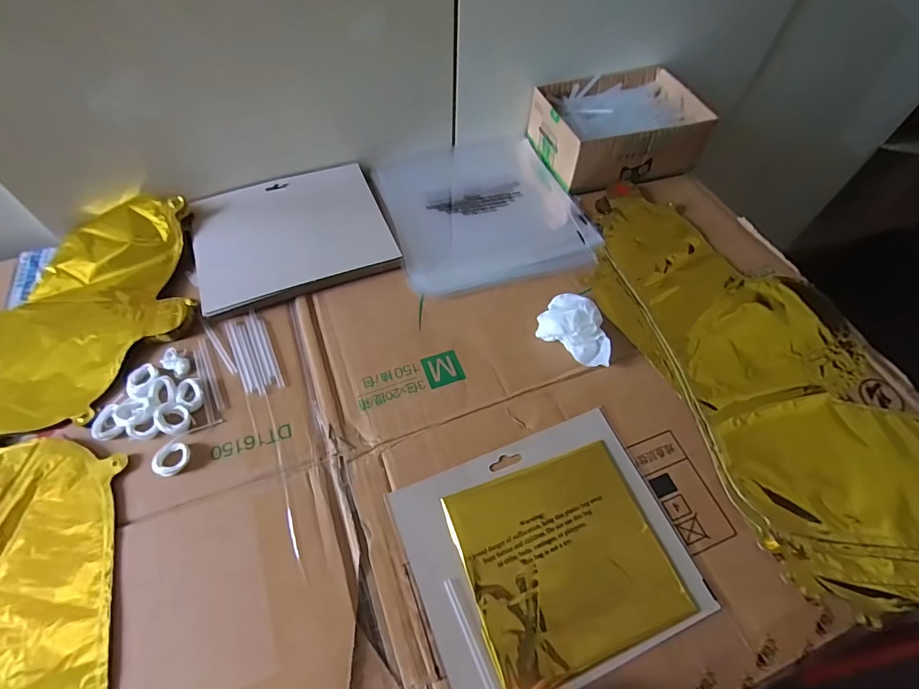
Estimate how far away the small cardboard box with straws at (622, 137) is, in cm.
56.7
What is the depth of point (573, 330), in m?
0.403
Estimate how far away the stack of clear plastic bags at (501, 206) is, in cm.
52.8
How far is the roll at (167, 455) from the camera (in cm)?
35.1
